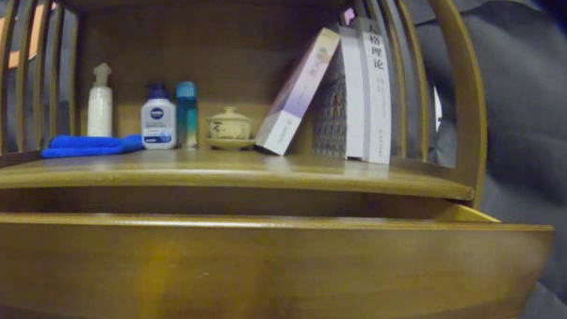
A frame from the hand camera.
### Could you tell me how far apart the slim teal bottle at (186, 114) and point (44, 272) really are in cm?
approximately 45.5 centimeters

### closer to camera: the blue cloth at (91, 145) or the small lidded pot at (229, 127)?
the blue cloth

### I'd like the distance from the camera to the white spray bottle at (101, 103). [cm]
approximately 46.6 centimeters

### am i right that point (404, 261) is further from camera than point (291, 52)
no

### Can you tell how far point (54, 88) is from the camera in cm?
approximately 39.6 centimeters

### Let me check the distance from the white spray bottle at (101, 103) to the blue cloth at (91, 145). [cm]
approximately 13.1 centimeters

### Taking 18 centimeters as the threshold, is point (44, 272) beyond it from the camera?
no

